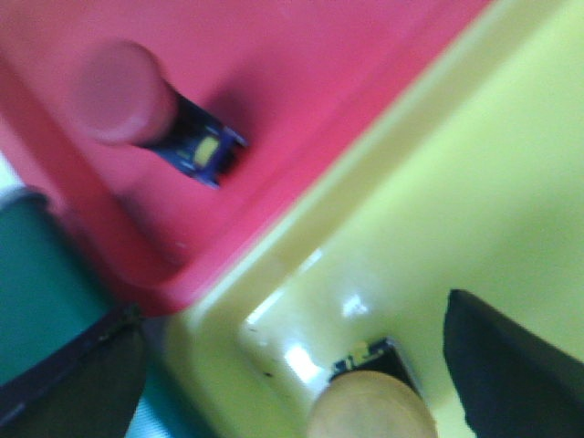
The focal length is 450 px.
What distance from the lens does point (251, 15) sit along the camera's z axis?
240mm

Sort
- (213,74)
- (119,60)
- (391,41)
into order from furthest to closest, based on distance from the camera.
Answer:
(213,74)
(391,41)
(119,60)

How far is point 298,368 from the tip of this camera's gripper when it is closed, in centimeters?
10.4

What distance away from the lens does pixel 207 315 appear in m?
0.194

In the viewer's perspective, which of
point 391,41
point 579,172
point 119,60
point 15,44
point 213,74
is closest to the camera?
point 119,60

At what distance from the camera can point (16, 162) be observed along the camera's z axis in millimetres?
228

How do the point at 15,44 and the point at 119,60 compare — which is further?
the point at 15,44

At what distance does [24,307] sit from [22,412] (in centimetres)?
11.8

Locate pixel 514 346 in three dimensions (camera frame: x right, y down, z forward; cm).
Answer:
(4.2, 2.6, 8.5)

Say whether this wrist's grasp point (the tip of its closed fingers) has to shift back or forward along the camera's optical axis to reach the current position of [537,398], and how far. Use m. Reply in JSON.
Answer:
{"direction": "back", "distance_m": 0.040}

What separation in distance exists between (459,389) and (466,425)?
0.329 feet

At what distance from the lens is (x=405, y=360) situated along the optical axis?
199 mm

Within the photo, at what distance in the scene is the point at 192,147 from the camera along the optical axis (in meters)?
0.192

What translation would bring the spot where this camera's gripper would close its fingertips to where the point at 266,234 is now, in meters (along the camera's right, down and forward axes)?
(-0.012, -0.021, 0.074)

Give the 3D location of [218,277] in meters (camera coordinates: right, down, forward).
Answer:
(-0.030, 0.030, 0.193)

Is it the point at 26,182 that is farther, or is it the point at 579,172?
the point at 26,182

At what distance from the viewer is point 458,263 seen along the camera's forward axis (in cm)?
19.9

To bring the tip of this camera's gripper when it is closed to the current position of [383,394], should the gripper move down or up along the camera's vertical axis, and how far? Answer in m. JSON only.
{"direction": "down", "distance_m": 0.022}

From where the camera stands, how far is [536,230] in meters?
0.192

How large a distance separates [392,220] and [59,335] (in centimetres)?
14.5

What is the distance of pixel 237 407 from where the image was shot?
0.617 feet

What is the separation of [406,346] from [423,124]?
98 millimetres

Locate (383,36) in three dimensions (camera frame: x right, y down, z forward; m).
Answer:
(0.046, -0.084, 0.220)

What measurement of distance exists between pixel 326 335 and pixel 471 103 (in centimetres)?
12.5

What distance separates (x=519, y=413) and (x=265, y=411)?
0.139m

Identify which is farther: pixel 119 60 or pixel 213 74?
pixel 213 74

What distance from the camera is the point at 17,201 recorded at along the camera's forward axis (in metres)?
0.181
